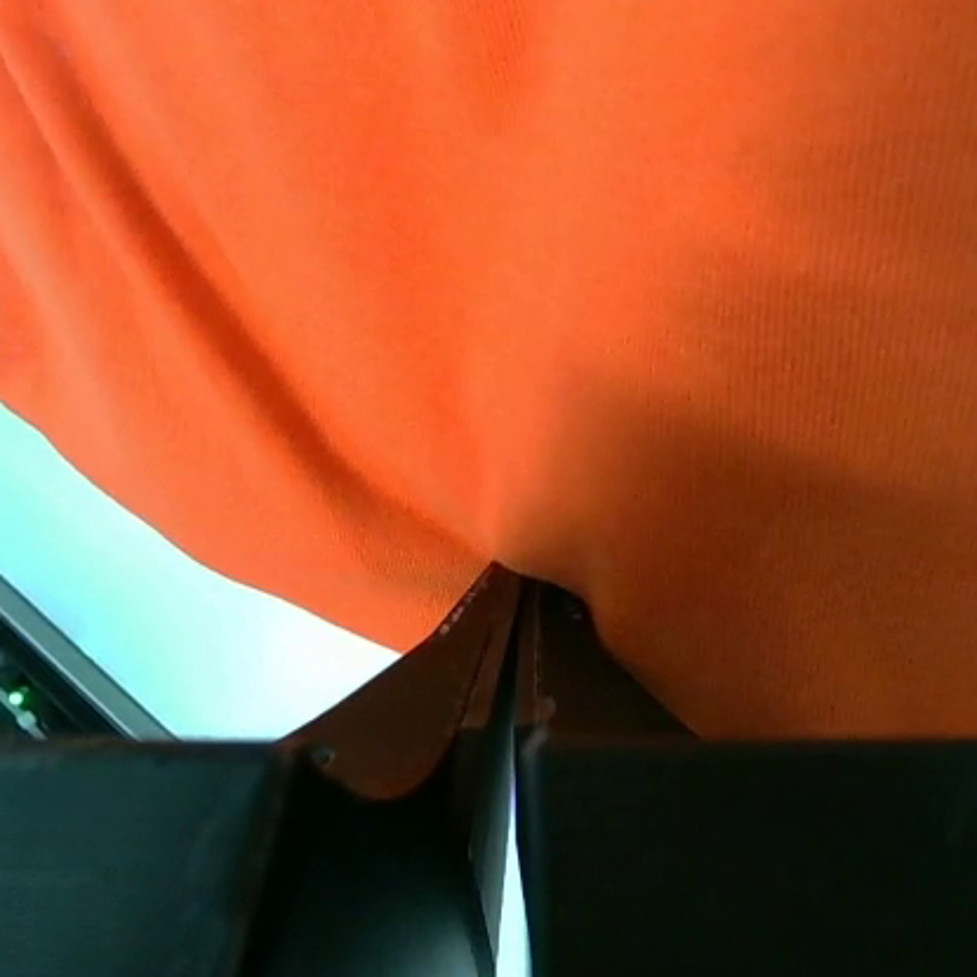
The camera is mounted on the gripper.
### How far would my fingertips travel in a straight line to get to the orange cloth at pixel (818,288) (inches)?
2.9 in.

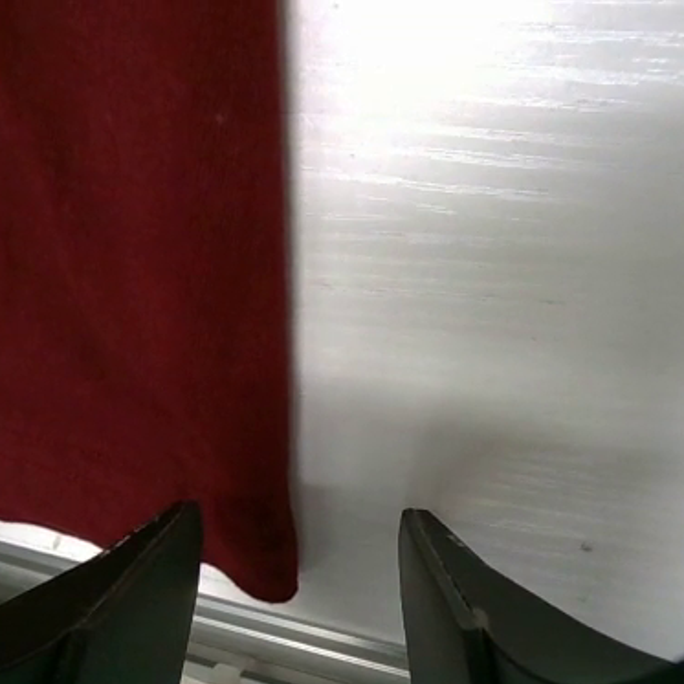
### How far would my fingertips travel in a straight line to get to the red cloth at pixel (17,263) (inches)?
3.2 in.

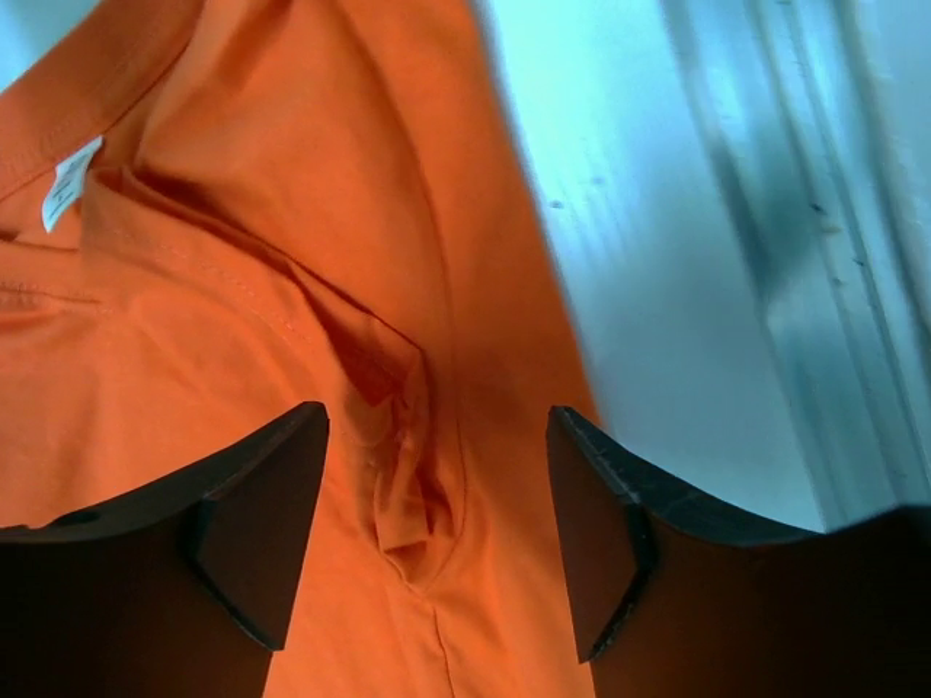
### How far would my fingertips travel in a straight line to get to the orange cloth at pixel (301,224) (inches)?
3.0 in.

